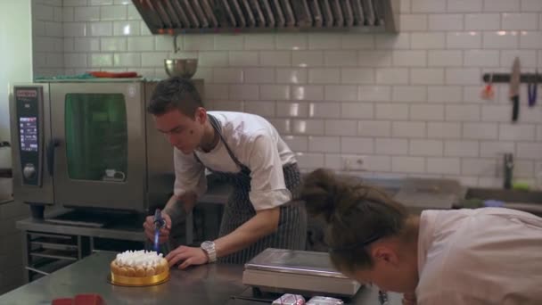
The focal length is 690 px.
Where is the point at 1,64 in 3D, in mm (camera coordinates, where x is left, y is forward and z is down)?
(1867, 4809, -608)

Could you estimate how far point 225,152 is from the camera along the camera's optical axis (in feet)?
9.71

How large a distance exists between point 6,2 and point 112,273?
9.88ft

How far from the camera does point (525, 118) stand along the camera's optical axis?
414 cm

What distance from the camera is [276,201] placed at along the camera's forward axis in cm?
280

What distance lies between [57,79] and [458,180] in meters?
2.54

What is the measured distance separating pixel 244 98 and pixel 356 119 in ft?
2.53

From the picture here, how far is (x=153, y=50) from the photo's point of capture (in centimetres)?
487

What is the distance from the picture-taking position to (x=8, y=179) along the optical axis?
15.4 ft

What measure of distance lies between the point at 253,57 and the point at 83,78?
1.11m

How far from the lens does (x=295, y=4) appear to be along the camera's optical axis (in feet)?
14.2

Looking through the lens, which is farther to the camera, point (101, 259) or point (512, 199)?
point (512, 199)

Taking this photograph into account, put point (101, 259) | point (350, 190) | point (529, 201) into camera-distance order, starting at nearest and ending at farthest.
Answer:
point (350, 190), point (101, 259), point (529, 201)

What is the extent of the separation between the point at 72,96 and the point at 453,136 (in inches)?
92.0

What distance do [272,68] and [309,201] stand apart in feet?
9.60

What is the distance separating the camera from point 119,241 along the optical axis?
420 cm

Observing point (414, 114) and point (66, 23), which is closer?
point (414, 114)

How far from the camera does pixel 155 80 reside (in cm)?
418

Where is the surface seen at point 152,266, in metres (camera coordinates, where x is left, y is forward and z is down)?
(0.41, 2.40, 0.39)

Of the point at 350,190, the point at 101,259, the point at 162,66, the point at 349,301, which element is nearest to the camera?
the point at 350,190

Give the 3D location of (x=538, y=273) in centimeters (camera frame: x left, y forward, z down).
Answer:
(-58, 150, 26)

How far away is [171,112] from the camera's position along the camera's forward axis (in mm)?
2682
